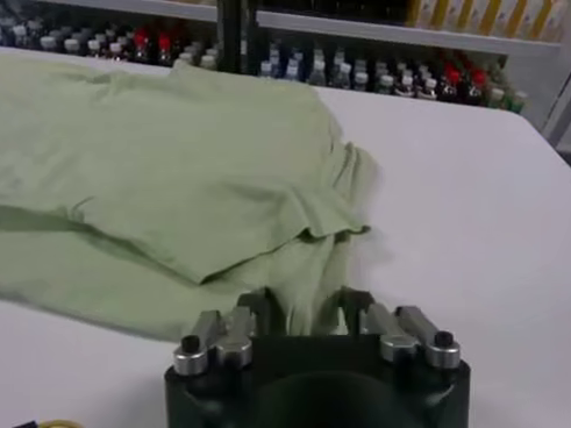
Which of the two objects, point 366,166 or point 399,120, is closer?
point 366,166

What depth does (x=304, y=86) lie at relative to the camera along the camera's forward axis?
18.67 inches

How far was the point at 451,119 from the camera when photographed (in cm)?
45.2

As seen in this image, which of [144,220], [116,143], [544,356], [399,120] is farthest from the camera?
[399,120]

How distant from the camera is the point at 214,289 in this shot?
25.6 centimetres

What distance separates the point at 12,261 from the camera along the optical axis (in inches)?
9.53

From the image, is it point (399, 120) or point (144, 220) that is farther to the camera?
point (399, 120)

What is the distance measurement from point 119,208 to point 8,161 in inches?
4.57

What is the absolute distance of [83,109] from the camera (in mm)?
397

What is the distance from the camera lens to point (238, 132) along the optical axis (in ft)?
1.254

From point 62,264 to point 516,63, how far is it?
1.583 m

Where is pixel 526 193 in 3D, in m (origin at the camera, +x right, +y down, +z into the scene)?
(0.225, -0.019, 0.348)

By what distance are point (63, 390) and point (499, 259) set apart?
11.31 inches

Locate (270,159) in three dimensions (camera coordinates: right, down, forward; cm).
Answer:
(-1.4, -4.9, 34.9)

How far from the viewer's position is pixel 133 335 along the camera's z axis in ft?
0.703

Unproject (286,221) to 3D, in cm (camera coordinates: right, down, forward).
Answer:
(0.1, 0.5, 27.4)

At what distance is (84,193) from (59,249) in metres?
0.059

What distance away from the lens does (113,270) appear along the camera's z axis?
24.4cm

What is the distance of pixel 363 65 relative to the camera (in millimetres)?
1253

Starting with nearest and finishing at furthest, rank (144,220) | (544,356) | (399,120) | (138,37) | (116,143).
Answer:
(544,356)
(144,220)
(116,143)
(399,120)
(138,37)

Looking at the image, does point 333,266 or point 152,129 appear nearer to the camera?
point 333,266

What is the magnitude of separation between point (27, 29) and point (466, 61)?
1.437m

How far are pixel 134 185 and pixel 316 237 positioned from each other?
15.6 centimetres
